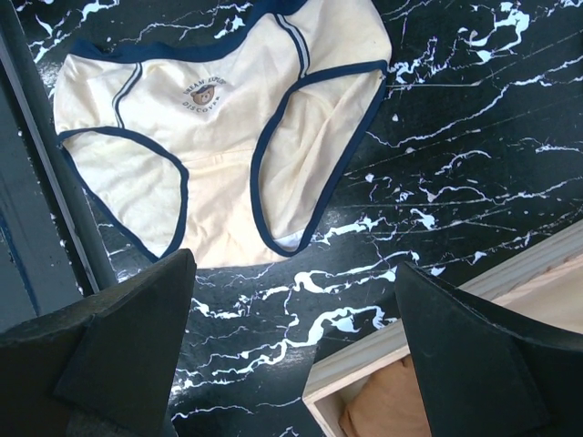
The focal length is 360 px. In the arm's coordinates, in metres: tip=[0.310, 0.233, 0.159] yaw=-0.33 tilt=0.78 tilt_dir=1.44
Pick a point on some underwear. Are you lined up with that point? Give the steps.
Underwear: at (213, 150)
Where the gripper would land if lowered straight down: (327, 227)
Gap right in the picture ≈ -0.091 m
Gap up in the picture ≈ 0.063 m
Picture right, in the arm's axes = (cos(yaw), sin(yaw)) = (cos(-0.33), sin(-0.33)) = (0.946, -0.324)
Picture up, in the arm's axes = (-sin(yaw), cos(yaw)) = (0.324, 0.946)
Move = gap right × picture right + gap up × picture up = -0.091 × (0.946, -0.324) + 0.063 × (0.324, 0.946) = (-0.066, 0.089) m
New position = tip + move = (0.310, 0.233) + (-0.066, 0.089) = (0.244, 0.322) m
Length of the move = √((-0.066)² + 0.089²) = 0.111 m
Lined up (within 0.02 m)? 0.111 ≥ 0.02, so no
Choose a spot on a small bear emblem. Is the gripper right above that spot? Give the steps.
Small bear emblem: at (203, 95)
Where the gripper would land if lowered straight down: (327, 227)
Gap right in the picture ≈ -0.095 m
Gap up in the picture ≈ 0.105 m
Picture right, in the arm's axes = (cos(yaw), sin(yaw)) = (cos(-0.33), sin(-0.33)) = (0.946, -0.324)
Picture up, in the arm's axes = (-sin(yaw), cos(yaw)) = (0.324, 0.946)
Move = gap right × picture right + gap up × picture up = -0.095 × (0.946, -0.324) + 0.105 × (0.324, 0.946) = (-0.056, 0.130) m
New position = tip + move = (0.310, 0.233) + (-0.056, 0.130) = (0.254, 0.363) m
Length of the move = √((-0.056)² + 0.130²) = 0.142 m
Lined up (within 0.02 m)? 0.142 ≥ 0.02, so no
